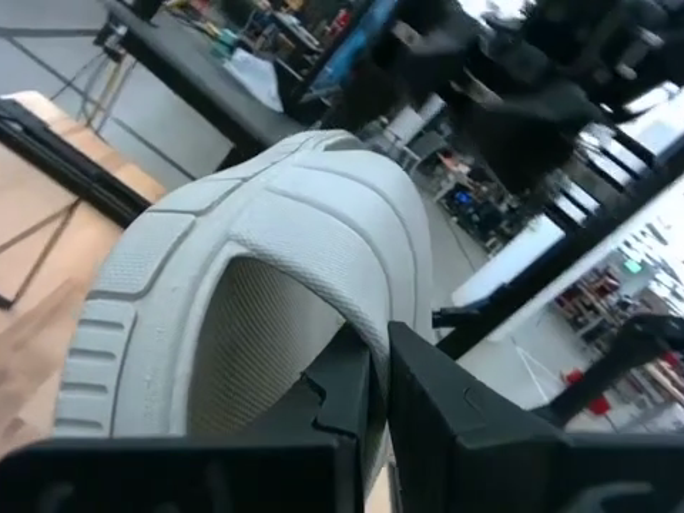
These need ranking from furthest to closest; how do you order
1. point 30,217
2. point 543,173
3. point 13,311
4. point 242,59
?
point 242,59 > point 13,311 > point 30,217 > point 543,173

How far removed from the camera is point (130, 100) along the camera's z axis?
2959 mm

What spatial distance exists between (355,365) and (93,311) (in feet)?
0.169

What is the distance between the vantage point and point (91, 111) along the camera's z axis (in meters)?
1.170

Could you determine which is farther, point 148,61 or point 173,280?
point 148,61

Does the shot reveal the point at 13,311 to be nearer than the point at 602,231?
Yes

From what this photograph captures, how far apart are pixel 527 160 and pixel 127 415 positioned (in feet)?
0.749

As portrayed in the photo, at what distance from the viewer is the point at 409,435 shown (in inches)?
2.96

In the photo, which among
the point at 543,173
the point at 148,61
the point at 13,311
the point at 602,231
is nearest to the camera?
the point at 543,173

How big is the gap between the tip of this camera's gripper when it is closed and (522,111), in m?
0.159

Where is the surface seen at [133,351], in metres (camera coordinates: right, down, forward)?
(-0.039, 0.018, 0.084)

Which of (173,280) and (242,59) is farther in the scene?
(242,59)

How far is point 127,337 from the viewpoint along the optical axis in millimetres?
85

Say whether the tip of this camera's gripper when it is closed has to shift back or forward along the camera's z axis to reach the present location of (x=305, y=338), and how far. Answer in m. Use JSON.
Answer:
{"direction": "forward", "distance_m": 0.043}

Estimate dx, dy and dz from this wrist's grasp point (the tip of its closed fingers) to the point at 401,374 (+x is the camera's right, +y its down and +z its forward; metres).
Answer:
(0.003, 0.001, -0.029)

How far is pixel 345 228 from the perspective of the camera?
0.106 meters

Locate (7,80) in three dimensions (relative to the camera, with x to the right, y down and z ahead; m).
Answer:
(-1.618, -0.851, 2.171)

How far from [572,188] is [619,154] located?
0.030 m

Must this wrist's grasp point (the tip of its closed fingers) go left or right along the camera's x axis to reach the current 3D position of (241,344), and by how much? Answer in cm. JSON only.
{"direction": "left", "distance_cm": 3.7}

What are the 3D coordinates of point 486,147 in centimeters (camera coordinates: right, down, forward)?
(7.0, -5.3, 22.7)

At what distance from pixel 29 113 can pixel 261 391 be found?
69.9cm

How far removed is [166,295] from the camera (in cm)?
8.8

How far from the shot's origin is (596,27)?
26.0 cm

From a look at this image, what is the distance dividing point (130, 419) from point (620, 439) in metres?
0.076

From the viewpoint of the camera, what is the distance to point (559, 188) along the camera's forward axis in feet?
0.853

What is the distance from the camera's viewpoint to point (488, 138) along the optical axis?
22.0cm

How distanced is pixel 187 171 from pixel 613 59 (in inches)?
110.60
